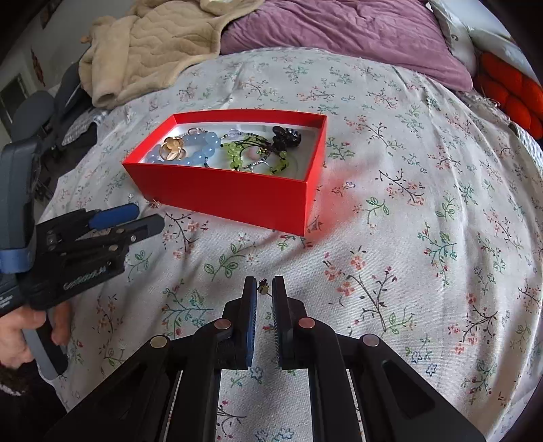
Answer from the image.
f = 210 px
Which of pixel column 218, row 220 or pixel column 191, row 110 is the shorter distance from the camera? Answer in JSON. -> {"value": "pixel column 218, row 220"}
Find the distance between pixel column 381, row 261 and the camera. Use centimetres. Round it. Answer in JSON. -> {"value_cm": 13}
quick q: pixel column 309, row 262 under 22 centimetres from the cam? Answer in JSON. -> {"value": true}
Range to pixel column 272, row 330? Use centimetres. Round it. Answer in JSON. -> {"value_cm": 13}
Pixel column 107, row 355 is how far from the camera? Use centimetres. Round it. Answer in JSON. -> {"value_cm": 11}
